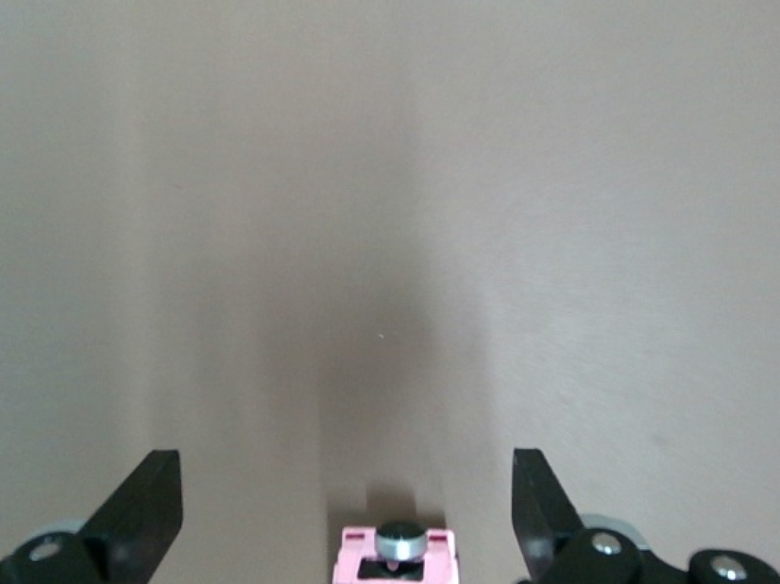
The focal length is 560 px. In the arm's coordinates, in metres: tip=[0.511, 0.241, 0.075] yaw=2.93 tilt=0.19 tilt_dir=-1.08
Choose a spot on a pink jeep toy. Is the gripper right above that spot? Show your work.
Pink jeep toy: pixel (399, 552)
Spot straight below the gripper: (382, 399)
Error right in the picture ~ 0.009 m
Error up in the picture ~ -0.054 m
Picture right, in the arm's axes = (cos(yaw), sin(yaw)) = (cos(2.93), sin(2.93)) = (-0.978, 0.210)
Picture up, in the arm's axes = (-sin(yaw), cos(yaw)) = (-0.210, -0.978)
Move = error right * picture right + error up * picture up = 0.009 * (-0.978, 0.210) + (-0.054) * (-0.210, -0.978) = (0.003, 0.055) m
Target = tip + move = (0.511, 0.241) + (0.003, 0.055) = (0.514, 0.296) m
Distance to move = sqrt(0.003**2 + 0.055**2) = 0.055 m
Lined up (within 0.02 m)? 0.055 >= 0.02, so no
